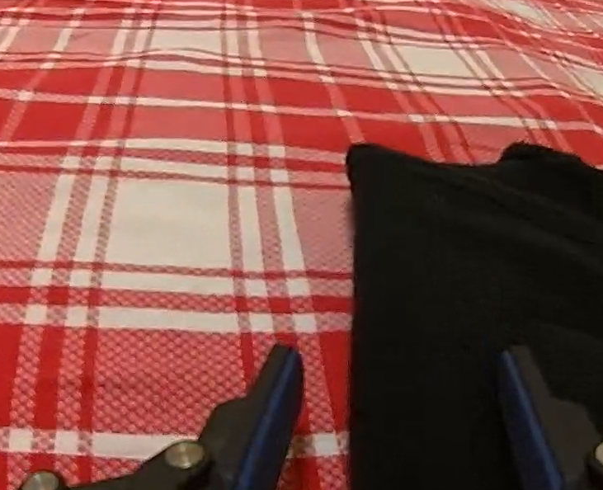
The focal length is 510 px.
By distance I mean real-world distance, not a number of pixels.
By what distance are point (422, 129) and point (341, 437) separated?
172 millimetres

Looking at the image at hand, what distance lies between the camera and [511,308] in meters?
0.14

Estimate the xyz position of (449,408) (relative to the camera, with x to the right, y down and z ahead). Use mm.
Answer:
(37, 43, 123)

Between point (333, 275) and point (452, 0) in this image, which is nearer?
point (333, 275)

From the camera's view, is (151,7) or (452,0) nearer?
(151,7)

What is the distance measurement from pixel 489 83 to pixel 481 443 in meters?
0.26

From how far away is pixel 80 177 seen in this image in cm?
18.5

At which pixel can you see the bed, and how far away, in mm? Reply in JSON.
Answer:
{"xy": [100, 130], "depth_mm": 210}

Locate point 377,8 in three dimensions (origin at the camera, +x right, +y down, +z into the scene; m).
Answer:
(0.056, -0.193, 0.377)

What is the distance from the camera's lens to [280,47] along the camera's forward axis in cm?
30.2

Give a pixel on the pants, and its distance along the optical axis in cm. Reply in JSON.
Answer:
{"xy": [520, 328], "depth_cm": 13.7}

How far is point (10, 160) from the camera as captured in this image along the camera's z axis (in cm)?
18.4

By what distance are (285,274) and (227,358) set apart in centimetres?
3.8

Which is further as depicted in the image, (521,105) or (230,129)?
(521,105)

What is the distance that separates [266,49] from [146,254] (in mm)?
184

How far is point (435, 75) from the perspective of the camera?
301 millimetres

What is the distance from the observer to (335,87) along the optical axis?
27.2 cm

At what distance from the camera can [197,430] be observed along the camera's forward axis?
12.7cm

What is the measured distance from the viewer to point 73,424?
0.12 metres
